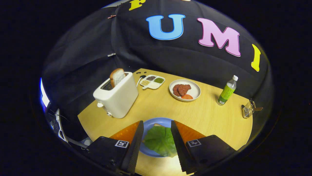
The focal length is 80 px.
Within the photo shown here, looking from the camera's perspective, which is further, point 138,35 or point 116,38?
point 116,38

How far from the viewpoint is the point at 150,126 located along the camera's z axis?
31.0 cm

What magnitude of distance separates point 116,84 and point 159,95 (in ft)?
0.867

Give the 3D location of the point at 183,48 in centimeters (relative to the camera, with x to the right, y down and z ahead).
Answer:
(18.9, -37.1, 50.8)

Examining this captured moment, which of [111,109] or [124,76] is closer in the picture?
[111,109]

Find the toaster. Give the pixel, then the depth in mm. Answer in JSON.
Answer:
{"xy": [117, 98], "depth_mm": 295}

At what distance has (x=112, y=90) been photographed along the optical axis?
27.9 cm

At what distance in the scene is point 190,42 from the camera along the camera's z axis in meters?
0.439

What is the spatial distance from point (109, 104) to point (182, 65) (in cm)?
60.8

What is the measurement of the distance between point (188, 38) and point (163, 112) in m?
0.594

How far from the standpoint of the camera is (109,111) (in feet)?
0.988

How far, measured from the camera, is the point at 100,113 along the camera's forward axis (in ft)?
1.242

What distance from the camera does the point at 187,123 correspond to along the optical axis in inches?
13.10

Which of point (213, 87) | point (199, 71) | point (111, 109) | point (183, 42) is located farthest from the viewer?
point (199, 71)

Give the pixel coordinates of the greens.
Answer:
(159, 140)

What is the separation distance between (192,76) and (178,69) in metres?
0.147

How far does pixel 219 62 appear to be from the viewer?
0.428m

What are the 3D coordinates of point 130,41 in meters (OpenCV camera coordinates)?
(-0.296, -0.602, 0.652)

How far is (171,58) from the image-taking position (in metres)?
0.612

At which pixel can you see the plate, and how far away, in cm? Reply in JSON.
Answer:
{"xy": [148, 124], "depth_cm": 31.4}
